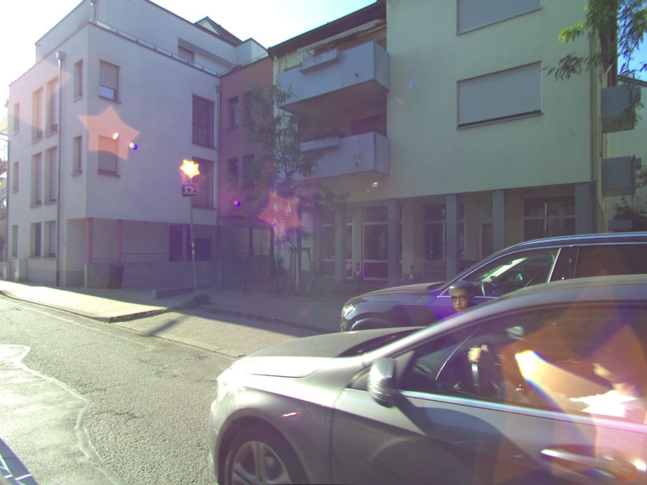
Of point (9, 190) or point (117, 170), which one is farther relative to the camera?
point (9, 190)

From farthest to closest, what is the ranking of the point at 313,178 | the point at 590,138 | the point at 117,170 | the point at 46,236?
the point at 46,236
the point at 117,170
the point at 313,178
the point at 590,138

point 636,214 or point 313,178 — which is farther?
point 636,214

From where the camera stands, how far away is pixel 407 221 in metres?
14.3

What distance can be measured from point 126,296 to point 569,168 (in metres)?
13.5

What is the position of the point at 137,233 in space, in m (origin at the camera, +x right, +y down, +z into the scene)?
(-8.65, -0.41, 18.43)

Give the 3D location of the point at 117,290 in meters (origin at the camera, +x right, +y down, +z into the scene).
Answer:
(-7.97, 1.80, 15.36)

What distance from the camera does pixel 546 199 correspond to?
15.5m

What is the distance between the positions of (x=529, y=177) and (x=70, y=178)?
16399mm

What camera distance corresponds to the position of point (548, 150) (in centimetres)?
1067

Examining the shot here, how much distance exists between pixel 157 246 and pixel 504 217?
15.3 metres

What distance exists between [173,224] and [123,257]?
2968mm

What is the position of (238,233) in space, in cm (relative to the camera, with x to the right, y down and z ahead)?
(-498, -54, 2352)

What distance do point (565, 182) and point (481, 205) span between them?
130 inches

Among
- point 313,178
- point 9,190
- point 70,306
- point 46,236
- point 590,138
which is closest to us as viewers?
point 590,138

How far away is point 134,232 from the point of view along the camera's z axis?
18.3 metres

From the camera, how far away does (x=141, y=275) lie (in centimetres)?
1686

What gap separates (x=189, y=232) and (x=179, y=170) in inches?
158

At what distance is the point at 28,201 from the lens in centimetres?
1880

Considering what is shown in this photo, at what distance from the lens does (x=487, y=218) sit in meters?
13.5

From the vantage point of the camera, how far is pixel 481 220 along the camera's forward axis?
537 inches

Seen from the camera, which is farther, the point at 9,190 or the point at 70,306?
the point at 9,190

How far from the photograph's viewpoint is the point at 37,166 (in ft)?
61.6
